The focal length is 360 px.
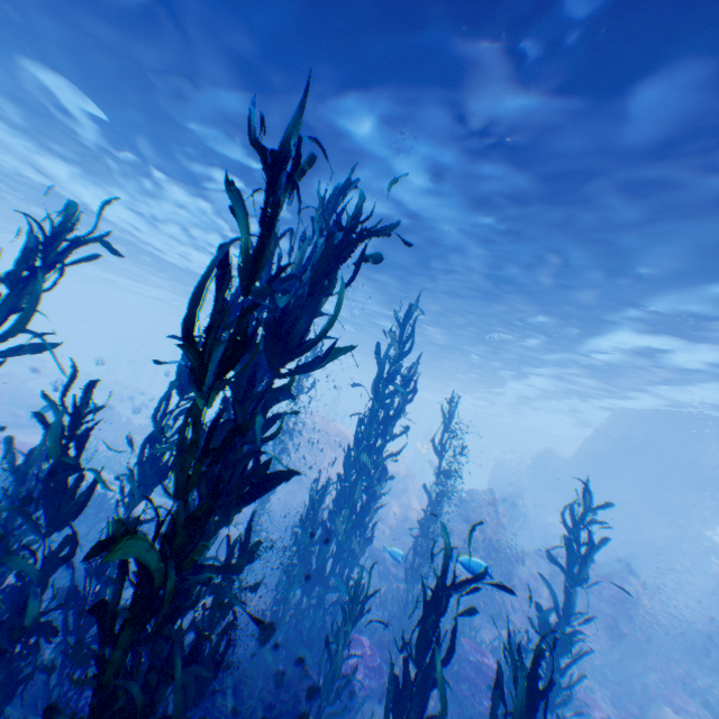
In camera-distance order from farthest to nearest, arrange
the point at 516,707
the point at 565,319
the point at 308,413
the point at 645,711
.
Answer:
1. the point at 308,413
2. the point at 565,319
3. the point at 645,711
4. the point at 516,707

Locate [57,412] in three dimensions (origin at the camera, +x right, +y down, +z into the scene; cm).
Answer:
(-294, 52, 350)

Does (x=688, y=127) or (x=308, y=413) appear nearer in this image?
(x=688, y=127)

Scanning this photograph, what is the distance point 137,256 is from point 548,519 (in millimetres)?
36751

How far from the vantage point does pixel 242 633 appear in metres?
8.67

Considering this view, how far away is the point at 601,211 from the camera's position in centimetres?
905

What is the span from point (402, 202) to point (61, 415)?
1032 centimetres

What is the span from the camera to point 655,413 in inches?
987

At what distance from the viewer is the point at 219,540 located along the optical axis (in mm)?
12406

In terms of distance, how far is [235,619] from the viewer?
405 cm

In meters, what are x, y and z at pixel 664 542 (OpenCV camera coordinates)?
(19.01, 11.38, 22.41)

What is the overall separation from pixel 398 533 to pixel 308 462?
587 centimetres

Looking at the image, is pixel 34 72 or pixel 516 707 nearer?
pixel 516 707

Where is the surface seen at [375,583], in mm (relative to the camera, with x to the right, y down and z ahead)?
(586, 8056, 12922)

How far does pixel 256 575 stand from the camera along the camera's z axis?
39.0 ft

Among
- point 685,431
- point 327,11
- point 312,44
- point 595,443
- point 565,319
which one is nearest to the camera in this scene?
point 327,11

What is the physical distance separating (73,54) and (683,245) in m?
16.6

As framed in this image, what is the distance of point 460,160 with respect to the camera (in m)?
8.82

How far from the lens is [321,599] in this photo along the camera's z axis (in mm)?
7750

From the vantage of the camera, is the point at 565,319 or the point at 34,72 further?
the point at 565,319

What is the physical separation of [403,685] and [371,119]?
10.3 metres

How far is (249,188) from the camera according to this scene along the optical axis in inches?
516

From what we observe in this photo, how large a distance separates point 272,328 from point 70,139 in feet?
54.4
